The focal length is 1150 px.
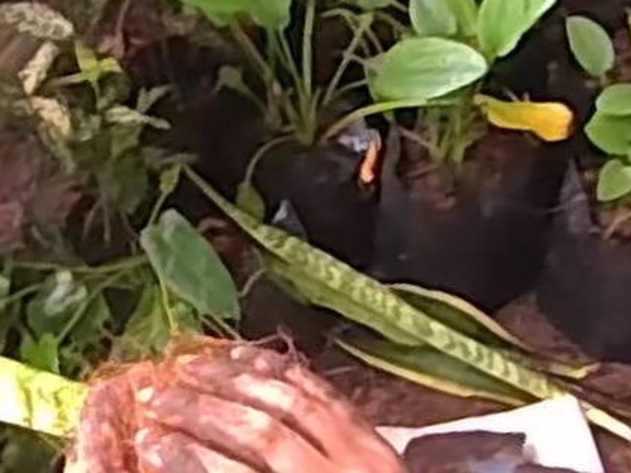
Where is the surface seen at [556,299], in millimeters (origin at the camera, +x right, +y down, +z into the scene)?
(231, 61, 1099)

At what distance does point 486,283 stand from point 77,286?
39.2 centimetres

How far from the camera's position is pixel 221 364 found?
418 millimetres

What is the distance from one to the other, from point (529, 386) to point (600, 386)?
0.07 meters

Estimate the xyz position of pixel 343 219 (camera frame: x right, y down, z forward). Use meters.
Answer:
(0.027, -0.015, 1.112)

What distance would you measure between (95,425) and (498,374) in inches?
26.76

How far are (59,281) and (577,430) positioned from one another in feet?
1.55

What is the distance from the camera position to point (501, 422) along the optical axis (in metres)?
1.05

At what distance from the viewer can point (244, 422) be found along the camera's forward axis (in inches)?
15.45

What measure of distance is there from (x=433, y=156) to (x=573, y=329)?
212 mm

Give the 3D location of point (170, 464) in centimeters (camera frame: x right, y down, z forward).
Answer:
(-4.9, 7.8, 38.7)

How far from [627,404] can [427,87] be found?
0.35 meters

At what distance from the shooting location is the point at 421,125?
109.2 cm

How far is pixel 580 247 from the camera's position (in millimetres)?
1056

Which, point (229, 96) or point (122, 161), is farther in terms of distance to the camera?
point (229, 96)

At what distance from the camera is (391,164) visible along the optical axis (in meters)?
1.10

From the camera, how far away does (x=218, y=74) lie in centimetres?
113.2

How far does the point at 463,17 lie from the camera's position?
989 millimetres

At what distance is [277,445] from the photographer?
0.39 meters
